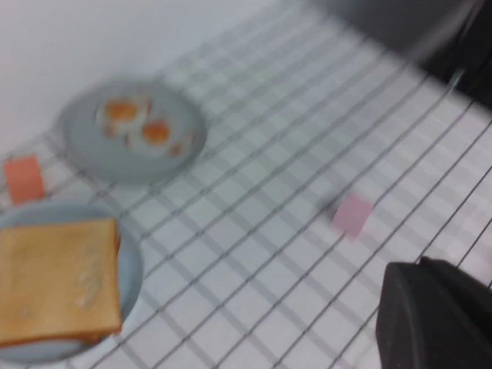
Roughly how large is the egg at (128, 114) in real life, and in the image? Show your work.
Real span ≈ 7.1 cm
Endpoints: (95, 118), (148, 113)
Span in the image = √((148 − 95)² + (118 − 113)²) = 53 px
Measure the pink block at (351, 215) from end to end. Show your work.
Real span ≈ 4.5 cm
Endpoints: (344, 231), (361, 197)
Span in the image = √((361 − 344)² + (231 − 197)²) = 38 px
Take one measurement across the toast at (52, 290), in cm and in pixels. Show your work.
Real span ≈ 11.0 cm
Endpoints: (48, 225), (55, 339)
Span in the image = √((55 − 48)² + (339 − 225)²) = 114 px
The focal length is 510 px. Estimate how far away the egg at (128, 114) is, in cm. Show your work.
Depth = focal length × real span / span in the image = 510 × 7.1 / 53 = 68.3 cm
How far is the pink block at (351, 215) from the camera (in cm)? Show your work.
Depth = focal length × real span / span in the image = 510 × 4.5 / 38 = 60.4 cm
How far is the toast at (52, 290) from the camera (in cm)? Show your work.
Depth = focal length × real span / span in the image = 510 × 11.0 / 114 = 49.2 cm
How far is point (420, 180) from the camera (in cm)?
69.0
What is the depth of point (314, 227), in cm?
61.8
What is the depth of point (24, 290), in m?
0.460
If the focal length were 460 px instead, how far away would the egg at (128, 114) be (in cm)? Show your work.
Depth = focal length × real span / span in the image = 460 × 7.1 / 53 = 61.6 cm
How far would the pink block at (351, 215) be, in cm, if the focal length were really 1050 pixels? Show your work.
Depth = focal length × real span / span in the image = 1050 × 4.5 / 38 = 124.3 cm
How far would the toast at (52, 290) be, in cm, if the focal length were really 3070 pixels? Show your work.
Depth = focal length × real span / span in the image = 3070 × 11.0 / 114 = 296.2 cm
